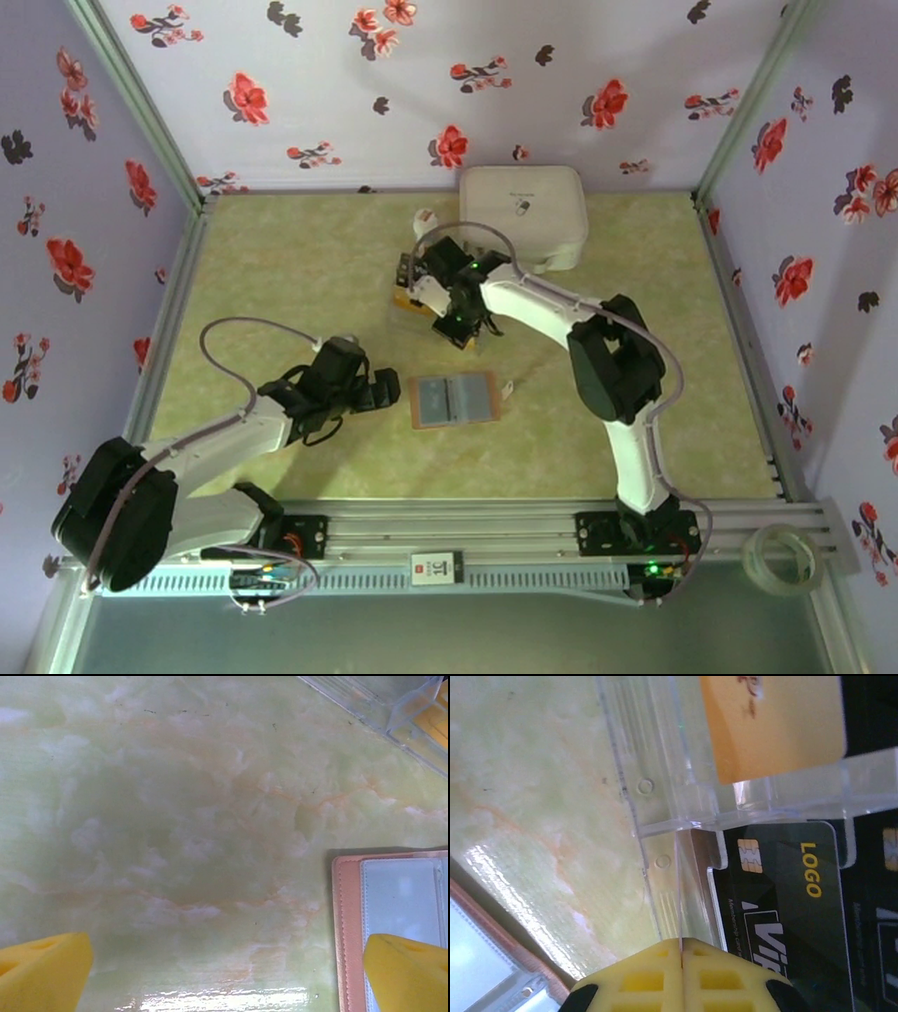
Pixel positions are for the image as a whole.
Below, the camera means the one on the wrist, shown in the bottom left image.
the card holder seen at (402,900) left/right from fingers: 10 cm to the right
fingertip plane to the card holder seen at (402,900): 6 cm
